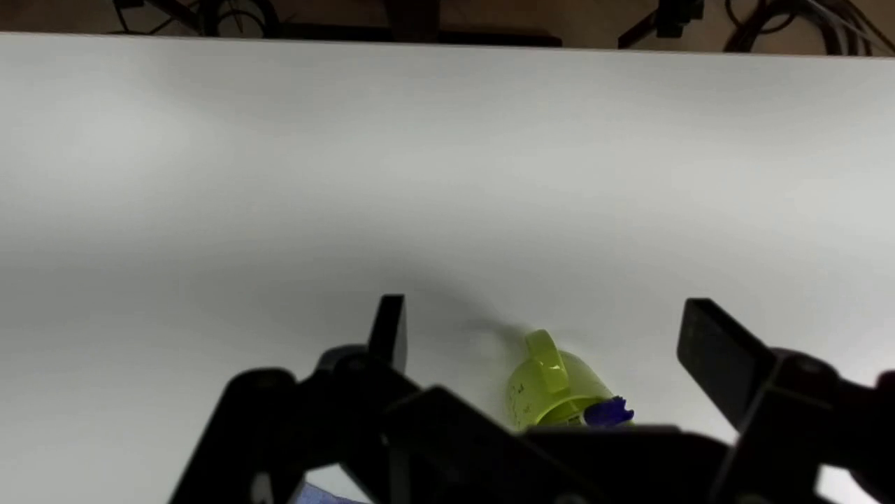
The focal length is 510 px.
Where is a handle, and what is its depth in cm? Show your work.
Position in the image: (539, 341)
Endpoints: (533, 332), (562, 389)
Size in pixels = sqrt((562 - 533)^2 + (389 - 332)^2) = 64 px
Physical size ≈ 4.8 cm
Distance = focal length * physical size / size in pixels = 510 * 4.8 / 64 = 38.2 cm
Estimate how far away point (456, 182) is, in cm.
43.7
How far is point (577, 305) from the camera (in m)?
0.460
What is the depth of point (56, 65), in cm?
41.3
